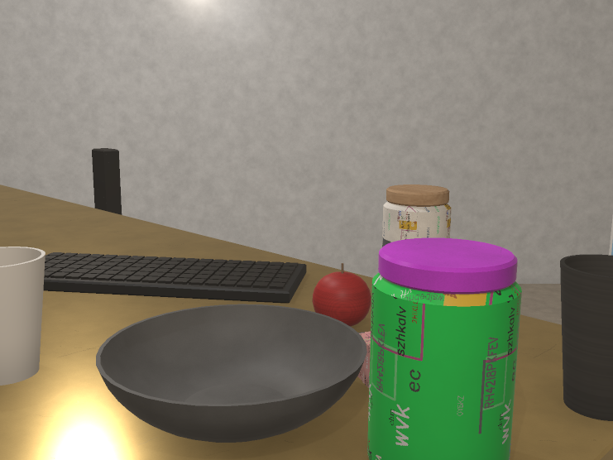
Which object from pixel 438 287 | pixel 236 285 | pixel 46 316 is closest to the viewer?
pixel 438 287

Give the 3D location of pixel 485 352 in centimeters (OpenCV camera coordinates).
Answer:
(9.9, 6.8, 36.6)

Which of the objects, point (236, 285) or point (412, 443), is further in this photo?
point (236, 285)

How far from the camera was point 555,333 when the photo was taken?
661 mm

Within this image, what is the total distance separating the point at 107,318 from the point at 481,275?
0.458 m

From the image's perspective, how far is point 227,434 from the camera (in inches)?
16.10

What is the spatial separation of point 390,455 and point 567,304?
18.7cm

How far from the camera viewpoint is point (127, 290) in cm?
77.3

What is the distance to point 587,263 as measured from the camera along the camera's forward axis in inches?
20.36

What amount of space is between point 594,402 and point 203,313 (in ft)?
1.034

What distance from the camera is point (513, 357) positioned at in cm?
38.3

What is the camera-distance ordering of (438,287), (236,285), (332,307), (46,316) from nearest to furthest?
(438,287)
(332,307)
(46,316)
(236,285)

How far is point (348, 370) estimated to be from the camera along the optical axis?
49.1 centimetres

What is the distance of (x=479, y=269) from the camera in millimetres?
360

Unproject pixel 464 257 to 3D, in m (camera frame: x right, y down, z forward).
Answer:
(0.092, 0.016, 0.382)

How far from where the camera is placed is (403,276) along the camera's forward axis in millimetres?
372

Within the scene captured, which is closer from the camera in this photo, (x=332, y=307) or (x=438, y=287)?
(x=438, y=287)

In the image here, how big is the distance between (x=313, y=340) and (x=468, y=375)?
0.659 ft

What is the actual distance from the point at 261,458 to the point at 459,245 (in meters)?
0.187

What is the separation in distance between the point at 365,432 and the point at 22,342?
284mm

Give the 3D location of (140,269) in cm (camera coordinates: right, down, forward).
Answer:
(-20.8, 4.9, 82.9)

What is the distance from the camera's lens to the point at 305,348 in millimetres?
548
